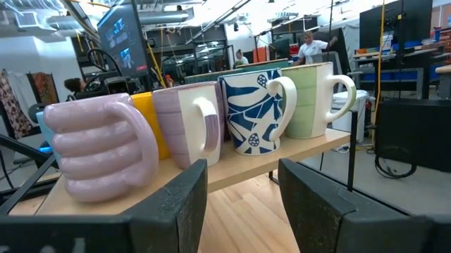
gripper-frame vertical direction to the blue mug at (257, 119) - down
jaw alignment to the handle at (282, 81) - 5.4 centimetres to the right; 1.5 centimetres up
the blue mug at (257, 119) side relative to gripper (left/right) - right
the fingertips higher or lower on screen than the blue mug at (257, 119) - lower
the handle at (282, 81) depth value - 25.2 centimetres
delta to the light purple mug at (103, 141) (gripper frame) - 12.7 centimetres to the left; 3.4 centimetres down; 10.4 centimetres forward
